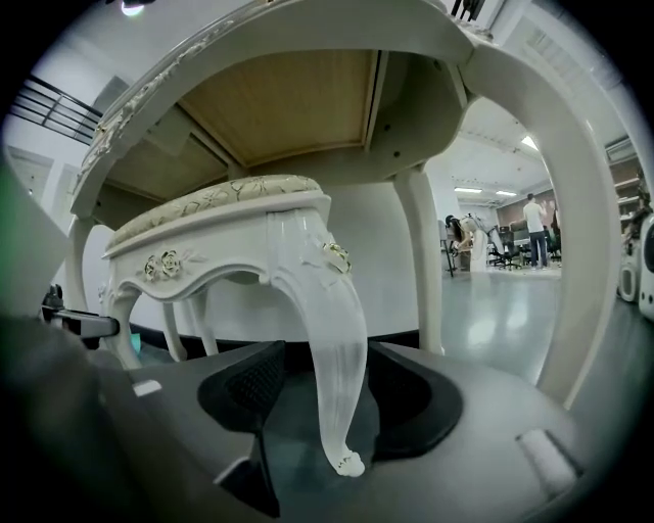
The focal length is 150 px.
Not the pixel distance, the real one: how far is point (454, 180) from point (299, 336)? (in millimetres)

4950

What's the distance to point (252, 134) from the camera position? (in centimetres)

24.7

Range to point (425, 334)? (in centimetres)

33.9

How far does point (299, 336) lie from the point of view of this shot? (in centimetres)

45.6

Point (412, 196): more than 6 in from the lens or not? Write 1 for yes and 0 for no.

1

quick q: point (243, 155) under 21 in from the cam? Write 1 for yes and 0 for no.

1

